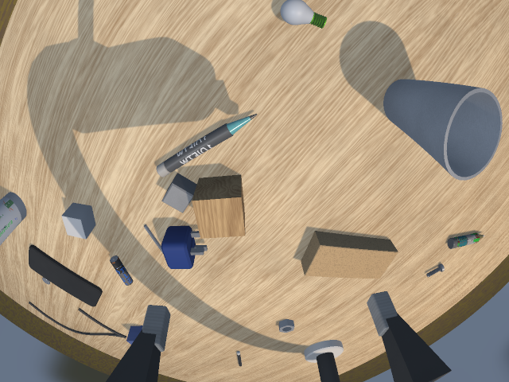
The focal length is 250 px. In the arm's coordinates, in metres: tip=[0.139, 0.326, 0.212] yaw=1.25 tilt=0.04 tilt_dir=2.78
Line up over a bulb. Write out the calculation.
Bulb: at (301, 13)
Going straight down, the gripper lands at: (255, 164)
Error right in the picture ~ 0.036 m
Error up in the picture ~ 0.142 m
Picture right, in the arm's axes = (cos(yaw), sin(yaw)) = (cos(1.25), sin(1.25)) = (0.315, 0.949)
Picture up, in the arm's axes = (-sin(yaw), cos(yaw)) = (-0.949, 0.315)
Move = error right * picture right + error up * picture up = 0.036 * (0.315, 0.949) + 0.142 * (-0.949, 0.315) = (-0.123, 0.079) m
Target = tip + move = (0.139, 0.326) + (-0.123, 0.079) = (0.016, 0.405) m
Length of the move = sqrt((-0.123)**2 + 0.079**2) = 0.146 m
Lined up to begin with (within 0.02 m)? 0.146 >= 0.02, so no
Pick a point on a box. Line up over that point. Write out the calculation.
Box: at (347, 256)
Going straight down, the gripper lands at: (255, 164)
Error right in the picture ~ 0.110 m
Error up in the picture ~ -0.112 m
Picture right, in the arm's axes = (cos(yaw), sin(yaw)) = (cos(1.25), sin(1.25)) = (0.315, 0.949)
Picture up, in the arm's axes = (-sin(yaw), cos(yaw)) = (-0.949, 0.315)
Move = error right * picture right + error up * picture up = 0.110 * (0.315, 0.949) + (-0.112) * (-0.949, 0.315) = (0.141, 0.069) m
Target = tip + move = (0.139, 0.326) + (0.141, 0.069) = (0.280, 0.395) m
Length of the move = sqrt(0.141**2 + 0.069**2) = 0.157 m
Lined up to begin with (within 0.02 m)? 0.157 >= 0.02, so no
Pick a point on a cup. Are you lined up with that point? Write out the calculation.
Cup: at (435, 116)
Going straight down, the gripper lands at: (255, 164)
Error right in the picture ~ 0.122 m
Error up in the picture ~ 0.076 m
Picture right, in the arm's axes = (cos(yaw), sin(yaw)) = (cos(1.25), sin(1.25)) = (0.315, 0.949)
Picture up, in the arm's axes = (-sin(yaw), cos(yaw)) = (-0.949, 0.315)
Move = error right * picture right + error up * picture up = 0.122 * (0.315, 0.949) + 0.076 * (-0.949, 0.315) = (-0.034, 0.140) m
Target = tip + move = (0.139, 0.326) + (-0.034, 0.140) = (0.105, 0.466) m
Length of the move = sqrt((-0.034)**2 + 0.140**2) = 0.144 m
Lined up (within 0.02 m)? 0.144 >= 0.02, so no
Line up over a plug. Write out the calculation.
Plug: at (181, 247)
Going straight down, the gripper lands at: (255, 164)
Error right in the picture ~ -0.080 m
Error up in the picture ~ -0.074 m
Picture right, in the arm's axes = (cos(yaw), sin(yaw)) = (cos(1.25), sin(1.25)) = (0.315, 0.949)
Picture up, in the arm's axes = (-sin(yaw), cos(yaw)) = (-0.949, 0.315)
Move = error right * picture right + error up * picture up = -0.080 * (0.315, 0.949) + (-0.074) * (-0.949, 0.315) = (0.045, -0.099) m
Target = tip + move = (0.139, 0.326) + (0.045, -0.099) = (0.184, 0.227) m
Length of the move = sqrt(0.045**2 + (-0.099)**2) = 0.109 m
Lined up to begin with (within 0.02 m)? 0.109 >= 0.02, so no
